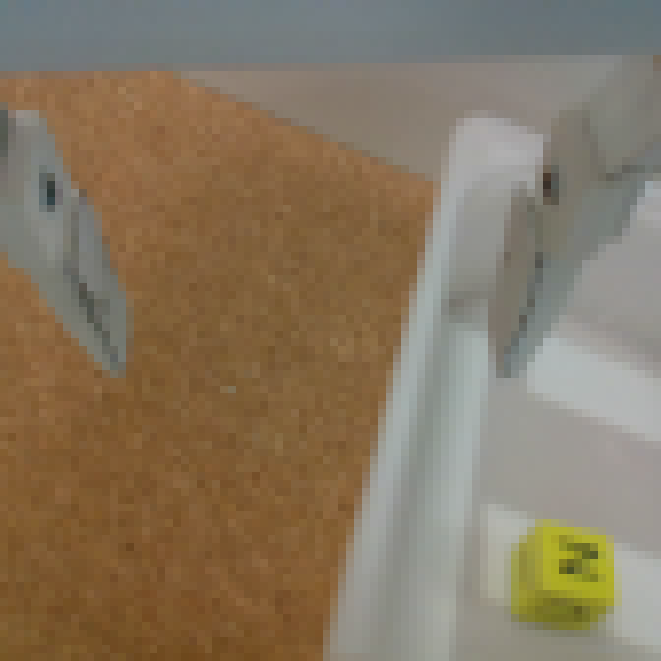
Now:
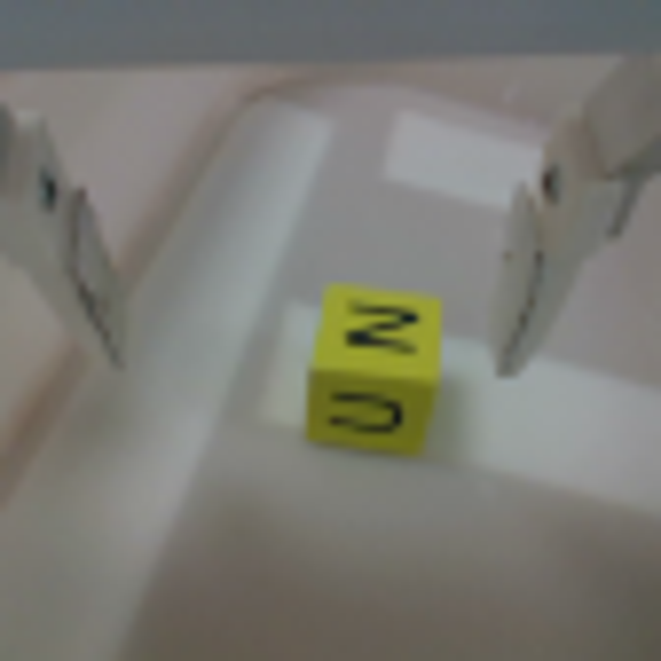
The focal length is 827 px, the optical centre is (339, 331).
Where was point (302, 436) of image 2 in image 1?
[510, 613]
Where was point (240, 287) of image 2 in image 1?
[454, 490]
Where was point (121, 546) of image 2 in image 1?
out of view
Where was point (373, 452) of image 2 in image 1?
[552, 626]
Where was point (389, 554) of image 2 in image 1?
out of view
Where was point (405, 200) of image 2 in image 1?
[546, 414]
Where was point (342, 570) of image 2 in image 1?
out of view
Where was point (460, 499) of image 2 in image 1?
out of view
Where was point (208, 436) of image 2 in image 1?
[455, 612]
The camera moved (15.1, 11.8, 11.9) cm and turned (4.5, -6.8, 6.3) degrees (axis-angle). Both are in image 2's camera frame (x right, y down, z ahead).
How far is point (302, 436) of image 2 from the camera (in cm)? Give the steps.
Same point in image 1: (510, 613)
Lens distortion: small
Corrected for the turn = (510, 613) rotated by (-4.5, 6.8, -6.3) degrees = (658, 671)
Disparity in x = 658 - 302 = 356 px
Pixels from centre = 658 - 339 = 319 px
Depth = (focal length * move right - pixels from centre * move ahead) / disparity = (827 * 15.1 - 319 * 11.9) / 356 = (12487.7 - 3796.1) / 356 = 8691.6 / 356 = 24.4 cm
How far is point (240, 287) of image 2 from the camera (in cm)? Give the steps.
Same point in image 1: (454, 490)
Lens distortion: small
Corrected for the turn = (454, 490) rotated by (-4.5, 6.8, -6.3) degrees = (581, 544)
Disparity in x = 581 - 240 = 341 px
Pixels from centre = 581 - 339 = 242 px
Depth = (focal length * move right - pixels from centre * move ahead) / disparity = (827 * 15.1 - 242 * 11.9) / 341 = (12487.7 - 2879.8) / 341 = 9607.9 / 341 = 28.2 cm
